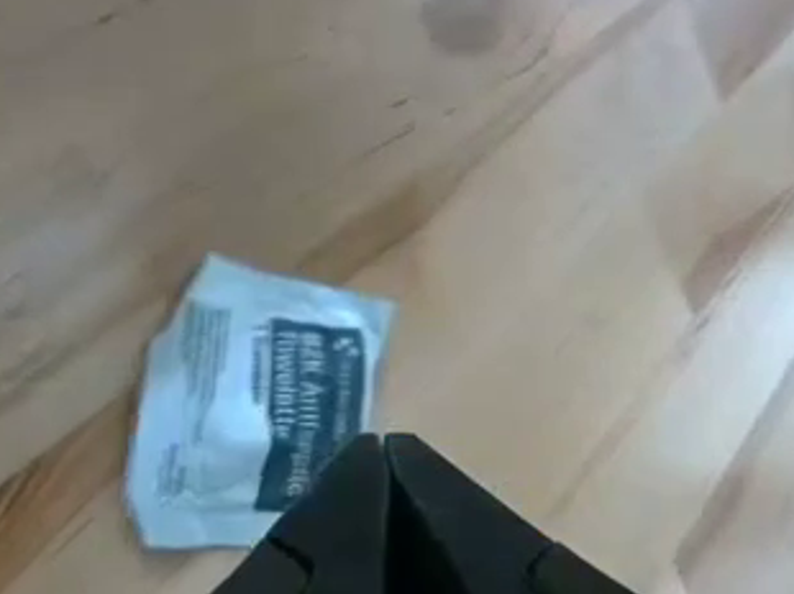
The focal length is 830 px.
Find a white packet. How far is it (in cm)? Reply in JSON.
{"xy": [247, 398], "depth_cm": 15.2}
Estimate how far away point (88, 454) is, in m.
0.136
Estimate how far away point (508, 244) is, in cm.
20.2
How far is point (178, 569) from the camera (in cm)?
14.4
